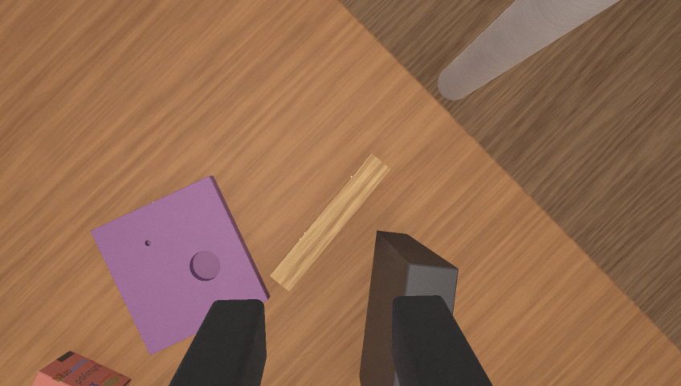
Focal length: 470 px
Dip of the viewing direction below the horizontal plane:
88 degrees
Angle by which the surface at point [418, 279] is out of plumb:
90 degrees
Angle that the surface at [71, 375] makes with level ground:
90 degrees
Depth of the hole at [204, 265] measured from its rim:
1.0 centimetres
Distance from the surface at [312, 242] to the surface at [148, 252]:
13.9 centimetres
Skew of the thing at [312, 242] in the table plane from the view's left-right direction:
50 degrees
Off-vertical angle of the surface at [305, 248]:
90 degrees
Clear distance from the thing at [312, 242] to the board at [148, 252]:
1.0 centimetres
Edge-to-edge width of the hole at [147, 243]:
0.5 centimetres
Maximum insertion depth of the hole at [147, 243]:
0.5 centimetres
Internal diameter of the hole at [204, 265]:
2.6 centimetres
